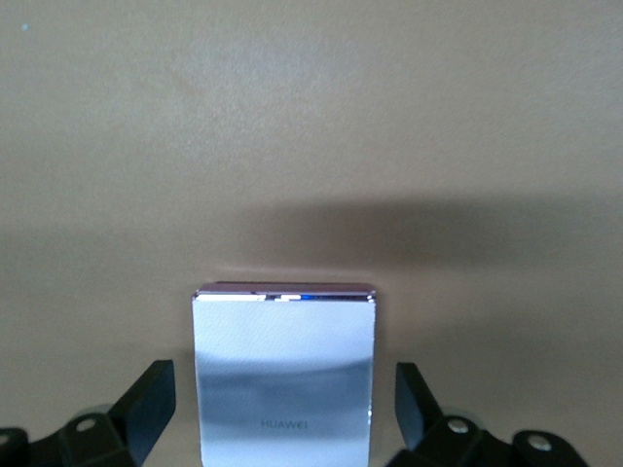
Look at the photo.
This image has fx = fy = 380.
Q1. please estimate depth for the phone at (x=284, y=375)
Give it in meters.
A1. 0.153

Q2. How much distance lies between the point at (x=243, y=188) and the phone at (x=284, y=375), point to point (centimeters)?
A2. 7.9

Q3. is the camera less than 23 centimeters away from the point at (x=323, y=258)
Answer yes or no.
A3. Yes

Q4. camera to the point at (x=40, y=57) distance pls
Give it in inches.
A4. 6.1

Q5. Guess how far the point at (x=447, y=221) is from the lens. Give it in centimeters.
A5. 15.7

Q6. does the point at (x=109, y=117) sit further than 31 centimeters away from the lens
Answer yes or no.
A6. No

